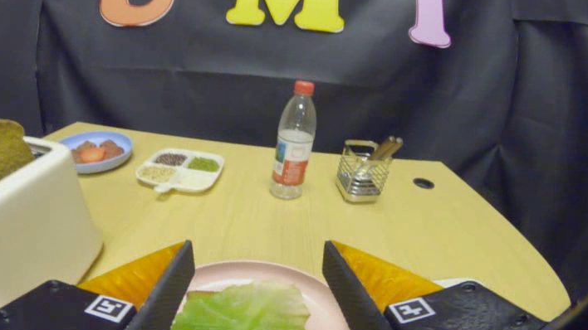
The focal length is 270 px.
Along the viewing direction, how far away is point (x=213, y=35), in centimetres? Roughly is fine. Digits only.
68

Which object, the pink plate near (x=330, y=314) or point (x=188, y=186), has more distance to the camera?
point (x=188, y=186)

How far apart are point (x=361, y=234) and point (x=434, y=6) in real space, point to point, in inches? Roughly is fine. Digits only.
34

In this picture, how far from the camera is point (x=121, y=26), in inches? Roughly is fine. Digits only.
24

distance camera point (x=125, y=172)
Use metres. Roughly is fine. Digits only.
0.47

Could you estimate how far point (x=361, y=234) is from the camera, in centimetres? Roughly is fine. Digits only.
42

